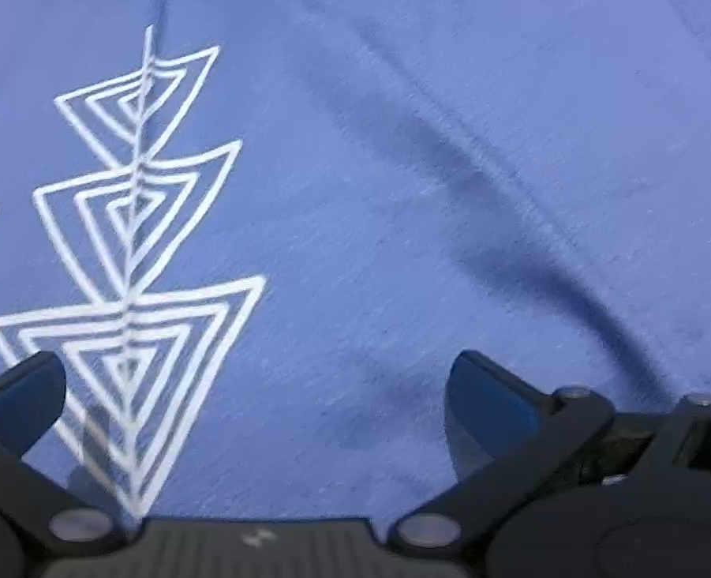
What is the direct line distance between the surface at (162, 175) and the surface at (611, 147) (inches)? about 6.4 inches
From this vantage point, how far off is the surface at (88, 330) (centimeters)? about 17.9 centimeters
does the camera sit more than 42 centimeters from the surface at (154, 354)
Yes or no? no
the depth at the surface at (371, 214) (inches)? about 7.3 inches
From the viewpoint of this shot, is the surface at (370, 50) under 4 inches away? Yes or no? no
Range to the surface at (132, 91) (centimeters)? about 23.4 centimeters
